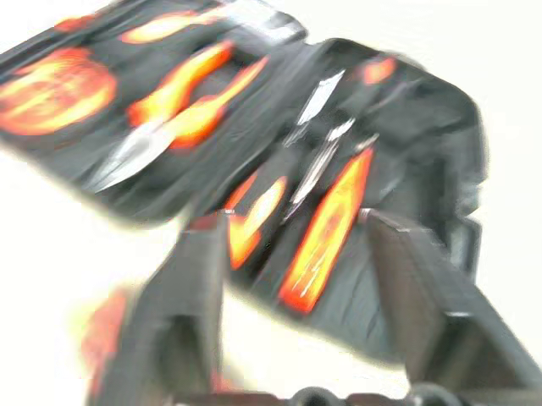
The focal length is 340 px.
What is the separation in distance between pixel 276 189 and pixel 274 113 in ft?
0.197

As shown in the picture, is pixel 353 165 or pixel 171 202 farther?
pixel 353 165

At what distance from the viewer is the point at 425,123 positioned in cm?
24.9

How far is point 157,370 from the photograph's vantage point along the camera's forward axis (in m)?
0.077

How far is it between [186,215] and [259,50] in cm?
15.5

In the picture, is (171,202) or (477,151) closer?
(171,202)

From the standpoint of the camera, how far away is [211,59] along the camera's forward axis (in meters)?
0.234

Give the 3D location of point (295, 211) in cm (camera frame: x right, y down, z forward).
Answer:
(1.3, 0.4, 18.1)

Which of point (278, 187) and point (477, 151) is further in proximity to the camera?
point (477, 151)

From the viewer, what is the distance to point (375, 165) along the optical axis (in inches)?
8.17

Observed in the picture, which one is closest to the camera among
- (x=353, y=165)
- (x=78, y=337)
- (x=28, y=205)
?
(x=78, y=337)

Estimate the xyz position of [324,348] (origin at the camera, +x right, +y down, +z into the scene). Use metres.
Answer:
(0.025, 0.068, 0.157)

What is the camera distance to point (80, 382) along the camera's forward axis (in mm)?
130

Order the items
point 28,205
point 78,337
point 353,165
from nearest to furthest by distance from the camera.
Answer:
point 78,337
point 28,205
point 353,165

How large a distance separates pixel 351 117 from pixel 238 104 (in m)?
0.078

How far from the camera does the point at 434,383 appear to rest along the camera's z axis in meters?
0.082

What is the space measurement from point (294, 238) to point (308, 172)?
44 millimetres

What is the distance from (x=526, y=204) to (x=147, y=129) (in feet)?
0.873

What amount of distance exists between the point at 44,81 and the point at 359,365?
222 millimetres

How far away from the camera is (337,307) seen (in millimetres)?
149

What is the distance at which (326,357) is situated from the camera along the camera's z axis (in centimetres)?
15.4

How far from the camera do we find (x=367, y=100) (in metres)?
0.243

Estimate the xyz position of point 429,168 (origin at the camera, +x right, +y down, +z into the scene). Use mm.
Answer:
(110, -24, 231)
